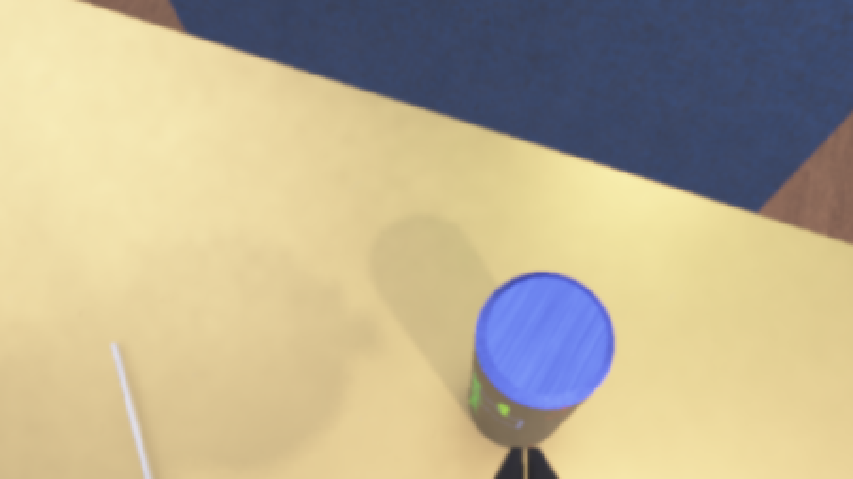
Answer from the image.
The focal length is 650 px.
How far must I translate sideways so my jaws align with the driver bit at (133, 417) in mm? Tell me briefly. Around 201 millimeters to the left.
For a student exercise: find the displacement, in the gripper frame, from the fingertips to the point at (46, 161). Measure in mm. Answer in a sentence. I'd say 287 millimeters to the left, 25 millimeters up and 249 millimeters forward.
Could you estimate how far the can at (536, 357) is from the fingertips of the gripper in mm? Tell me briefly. About 64 millimeters straight-line.
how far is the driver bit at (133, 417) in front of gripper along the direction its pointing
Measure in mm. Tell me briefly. 144 millimeters in the pointing direction.
